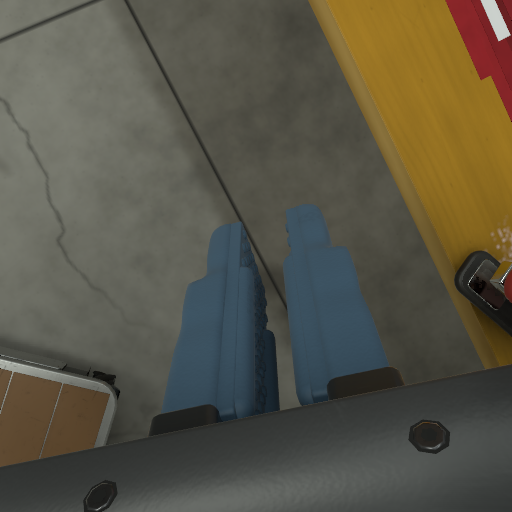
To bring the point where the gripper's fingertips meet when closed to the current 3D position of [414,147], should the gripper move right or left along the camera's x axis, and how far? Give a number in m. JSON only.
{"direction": "right", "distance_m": 0.113}

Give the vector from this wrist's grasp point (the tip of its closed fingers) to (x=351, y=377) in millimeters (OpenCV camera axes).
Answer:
(10, 22, -74)

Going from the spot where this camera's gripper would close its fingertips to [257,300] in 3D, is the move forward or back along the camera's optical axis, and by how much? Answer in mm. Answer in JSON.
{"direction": "back", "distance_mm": 18}

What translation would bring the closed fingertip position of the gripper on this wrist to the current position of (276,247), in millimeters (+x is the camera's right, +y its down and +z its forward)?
(42, -19, 956)

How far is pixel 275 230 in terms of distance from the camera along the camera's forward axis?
1.108 metres

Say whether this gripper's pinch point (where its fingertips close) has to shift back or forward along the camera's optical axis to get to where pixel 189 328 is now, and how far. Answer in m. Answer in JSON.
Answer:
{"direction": "back", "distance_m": 0.047}

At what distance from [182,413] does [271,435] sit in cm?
2.5

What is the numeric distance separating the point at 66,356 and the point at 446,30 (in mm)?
946

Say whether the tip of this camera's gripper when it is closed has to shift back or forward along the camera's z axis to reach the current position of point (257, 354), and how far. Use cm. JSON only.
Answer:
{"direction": "back", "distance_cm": 3.5}

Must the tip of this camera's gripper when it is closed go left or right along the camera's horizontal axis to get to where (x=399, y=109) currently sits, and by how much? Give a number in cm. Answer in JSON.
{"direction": "right", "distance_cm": 10.1}

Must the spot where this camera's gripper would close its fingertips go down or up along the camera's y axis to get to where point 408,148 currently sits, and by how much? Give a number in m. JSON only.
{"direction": "up", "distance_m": 0.079}

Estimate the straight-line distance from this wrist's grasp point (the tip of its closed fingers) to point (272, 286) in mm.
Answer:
959

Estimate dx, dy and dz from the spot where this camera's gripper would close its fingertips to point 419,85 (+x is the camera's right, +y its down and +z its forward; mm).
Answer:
(117, -127, 204)

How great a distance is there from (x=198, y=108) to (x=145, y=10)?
23.7 centimetres

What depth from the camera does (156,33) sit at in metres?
1.048

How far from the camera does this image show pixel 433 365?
119.3 centimetres

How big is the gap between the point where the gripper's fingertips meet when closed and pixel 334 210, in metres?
1.004

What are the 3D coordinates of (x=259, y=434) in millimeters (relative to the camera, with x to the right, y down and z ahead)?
(0, 24, 65)

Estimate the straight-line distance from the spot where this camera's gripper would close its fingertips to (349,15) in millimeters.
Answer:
267

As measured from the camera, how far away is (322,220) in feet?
0.440
